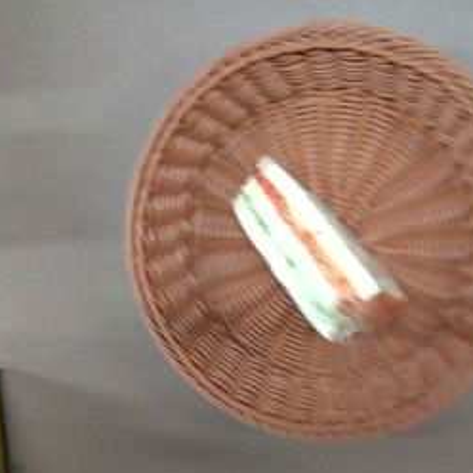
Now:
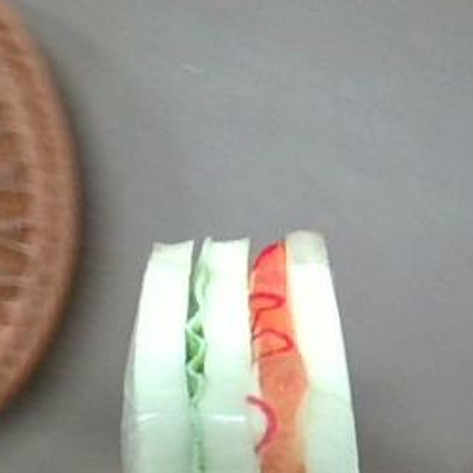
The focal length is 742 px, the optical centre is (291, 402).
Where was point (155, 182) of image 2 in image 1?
out of view
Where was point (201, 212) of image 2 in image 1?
out of view
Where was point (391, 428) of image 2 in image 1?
out of view
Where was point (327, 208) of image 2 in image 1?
out of view
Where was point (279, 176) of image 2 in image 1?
out of view
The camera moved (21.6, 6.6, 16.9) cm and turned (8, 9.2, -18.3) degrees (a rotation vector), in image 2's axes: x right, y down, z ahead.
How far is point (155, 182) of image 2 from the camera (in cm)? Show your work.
In image 1: out of view, so can't triangulate
Depth by eye ≈ 41.2 cm
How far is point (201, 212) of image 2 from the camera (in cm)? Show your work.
In image 1: out of view, so can't triangulate
Depth by eye ≈ 41.4 cm
